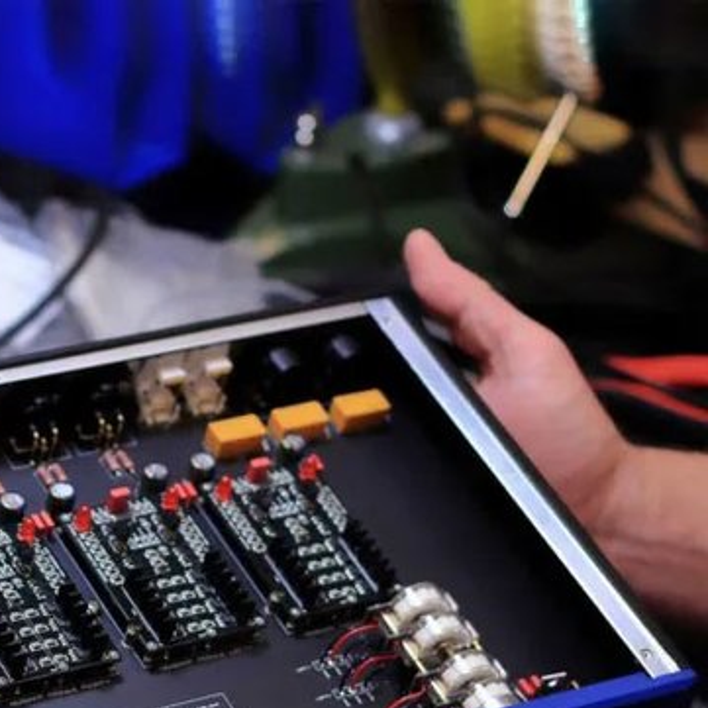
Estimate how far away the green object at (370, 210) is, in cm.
190.6
